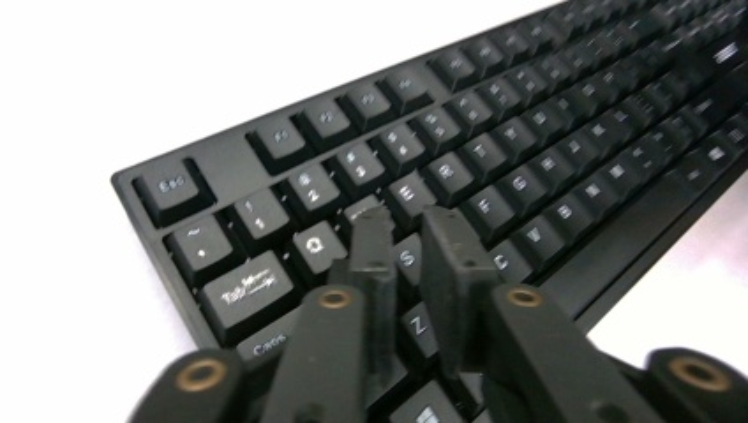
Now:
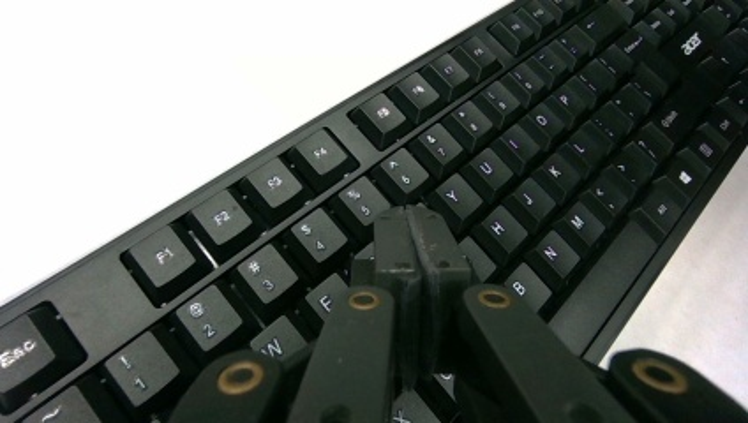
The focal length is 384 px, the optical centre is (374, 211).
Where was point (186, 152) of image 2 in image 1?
[288, 83]
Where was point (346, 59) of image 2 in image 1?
[420, 33]
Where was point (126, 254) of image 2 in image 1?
[251, 134]
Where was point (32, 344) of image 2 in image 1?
[182, 180]
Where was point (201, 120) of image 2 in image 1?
[301, 62]
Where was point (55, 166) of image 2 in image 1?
[187, 79]
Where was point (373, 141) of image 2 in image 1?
[447, 84]
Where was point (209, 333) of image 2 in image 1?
[313, 197]
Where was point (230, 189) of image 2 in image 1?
[333, 100]
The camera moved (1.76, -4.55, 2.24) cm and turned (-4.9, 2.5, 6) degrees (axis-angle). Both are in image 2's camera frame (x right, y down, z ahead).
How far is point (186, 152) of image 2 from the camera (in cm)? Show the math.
In image 1: (288, 83)
Lens distortion: small
With the camera's turn undone = (288, 83) rotated by (4.9, -2.5, -6) degrees = (252, 55)
Parallax in y = 55 − 152 = -97 px
Pixels from centre = 55 − 211 = -156 px
Depth = (focal length × move down − pixels from centre × move ahead) / parallax = (384 × (-4.55) − (-156) × 2.24) / (-97) = (-1747.2 − (-349.44)) / (-97) = -1397.76 / (-97) = 14.4 cm
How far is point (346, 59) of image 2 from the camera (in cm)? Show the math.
In image 1: (420, 33)
Lens distortion: small
With the camera's turn undone = (420, 33) rotated by (4.9, -2.5, -6) degrees = (383, -11)
Parallax in y = -11 − 59 = -70 px
Pixels from centre = -11 − 211 = -222 px
Depth = (focal length × move down − pixels from centre × move ahead) / parallax = (384 × (-4.55) − (-222) × 2.24) / (-70) = (-1747.2 − (-497.28)) / (-70) = -1249.92 / (-70) = 17.9 cm
